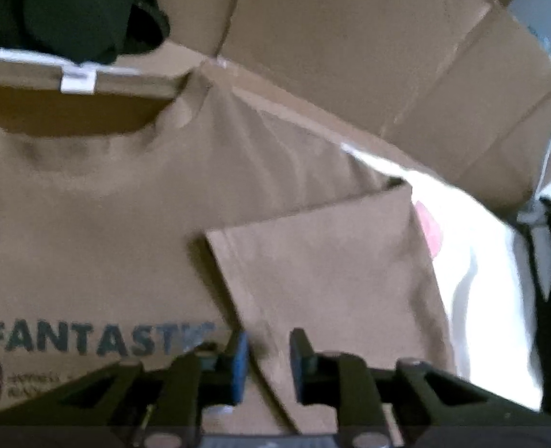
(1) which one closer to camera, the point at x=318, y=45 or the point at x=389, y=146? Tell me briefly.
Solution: Should be the point at x=318, y=45.
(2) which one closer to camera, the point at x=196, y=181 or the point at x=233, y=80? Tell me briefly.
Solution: Should be the point at x=196, y=181.
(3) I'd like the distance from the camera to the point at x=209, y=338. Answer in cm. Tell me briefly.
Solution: The depth is 16.6cm.
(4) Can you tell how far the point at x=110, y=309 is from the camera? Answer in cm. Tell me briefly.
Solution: Maybe 15.2cm.
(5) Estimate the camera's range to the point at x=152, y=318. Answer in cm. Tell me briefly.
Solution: Approximately 15.9cm.
